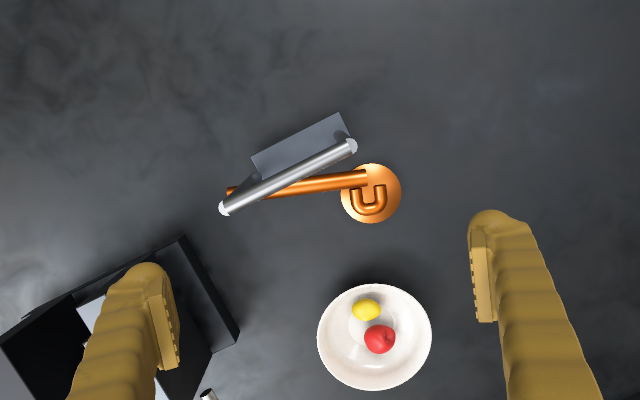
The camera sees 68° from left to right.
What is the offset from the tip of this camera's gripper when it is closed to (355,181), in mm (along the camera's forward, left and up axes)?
(338, -42, 59)

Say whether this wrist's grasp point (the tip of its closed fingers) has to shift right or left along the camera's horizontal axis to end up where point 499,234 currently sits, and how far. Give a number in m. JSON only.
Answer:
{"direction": "right", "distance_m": 0.076}

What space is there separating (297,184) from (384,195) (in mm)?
106

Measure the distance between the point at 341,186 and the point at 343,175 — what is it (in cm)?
1.3

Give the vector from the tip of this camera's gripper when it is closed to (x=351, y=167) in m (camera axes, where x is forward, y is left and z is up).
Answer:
(0.476, -0.047, 0.085)

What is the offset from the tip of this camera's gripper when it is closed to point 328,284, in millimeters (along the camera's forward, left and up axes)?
(509, -13, -95)

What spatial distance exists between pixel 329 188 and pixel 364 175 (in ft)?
0.147

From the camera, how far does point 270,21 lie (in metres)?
0.669

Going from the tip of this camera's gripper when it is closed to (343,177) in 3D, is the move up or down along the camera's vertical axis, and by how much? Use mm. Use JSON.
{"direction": "up", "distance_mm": 64}

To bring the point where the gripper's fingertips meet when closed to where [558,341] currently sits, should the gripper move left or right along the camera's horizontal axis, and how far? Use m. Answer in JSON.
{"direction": "right", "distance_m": 0.058}

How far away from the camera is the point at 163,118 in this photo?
2.274ft

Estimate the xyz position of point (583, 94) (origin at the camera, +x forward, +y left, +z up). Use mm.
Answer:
(689, -383, 153)

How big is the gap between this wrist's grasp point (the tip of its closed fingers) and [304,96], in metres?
0.494

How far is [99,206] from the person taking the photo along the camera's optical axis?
2.351 feet

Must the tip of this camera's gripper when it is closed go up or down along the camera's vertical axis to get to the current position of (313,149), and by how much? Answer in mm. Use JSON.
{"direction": "up", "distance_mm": 107}

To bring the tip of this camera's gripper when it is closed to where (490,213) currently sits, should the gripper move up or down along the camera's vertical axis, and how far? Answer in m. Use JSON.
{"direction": "up", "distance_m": 0.031}

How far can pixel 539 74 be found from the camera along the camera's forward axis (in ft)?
2.242

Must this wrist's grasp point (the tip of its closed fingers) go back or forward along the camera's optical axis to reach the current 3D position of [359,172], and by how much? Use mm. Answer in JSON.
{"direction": "forward", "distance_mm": 340}

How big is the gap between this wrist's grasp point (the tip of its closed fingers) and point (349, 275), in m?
0.515

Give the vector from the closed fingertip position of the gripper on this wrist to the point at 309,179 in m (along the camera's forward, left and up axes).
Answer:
(0.341, 0.013, 0.061)
